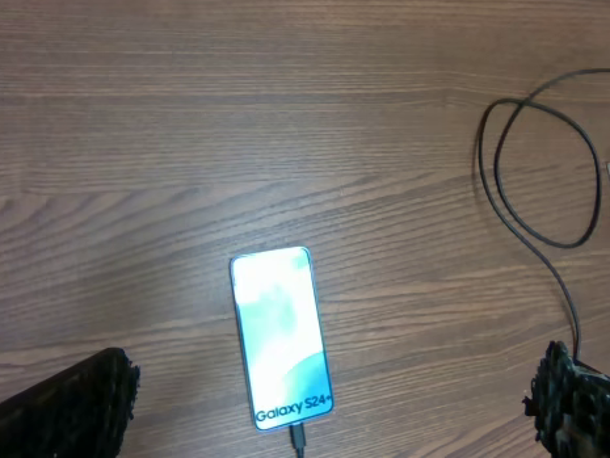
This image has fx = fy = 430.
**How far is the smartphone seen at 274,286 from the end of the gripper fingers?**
0.316 meters

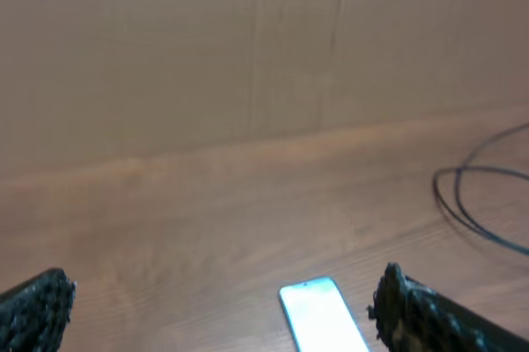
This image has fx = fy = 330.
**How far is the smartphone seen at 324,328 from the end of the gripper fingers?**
0.345 meters

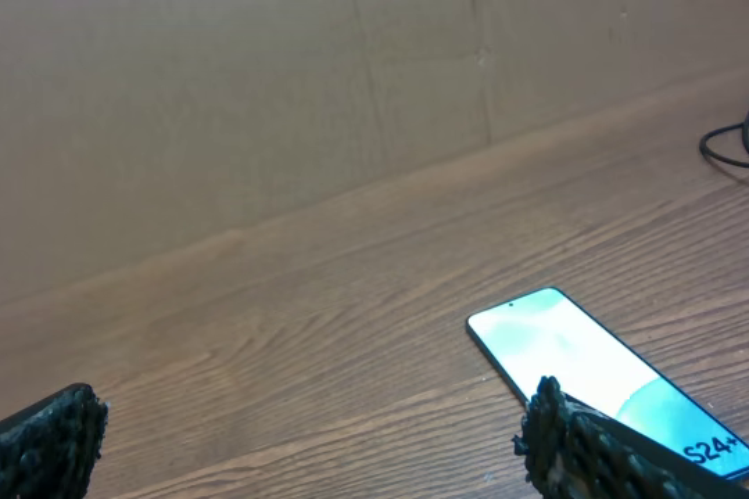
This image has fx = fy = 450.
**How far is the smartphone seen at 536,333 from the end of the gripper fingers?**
0.265 meters

